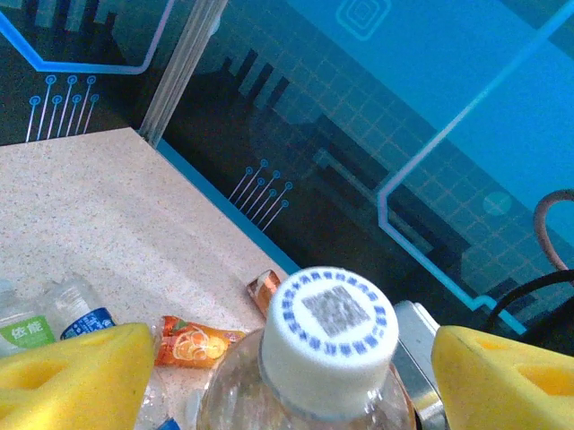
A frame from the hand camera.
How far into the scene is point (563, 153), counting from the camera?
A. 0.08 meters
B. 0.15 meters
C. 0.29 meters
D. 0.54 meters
D

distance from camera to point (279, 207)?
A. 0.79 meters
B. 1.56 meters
A

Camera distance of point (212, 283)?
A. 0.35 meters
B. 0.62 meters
B

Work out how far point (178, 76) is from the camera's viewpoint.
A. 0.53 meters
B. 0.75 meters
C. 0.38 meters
B

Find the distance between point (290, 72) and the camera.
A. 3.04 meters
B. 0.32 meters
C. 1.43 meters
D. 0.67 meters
D

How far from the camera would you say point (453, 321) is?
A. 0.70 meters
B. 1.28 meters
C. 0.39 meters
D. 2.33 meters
A

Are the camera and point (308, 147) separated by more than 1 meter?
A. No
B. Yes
A

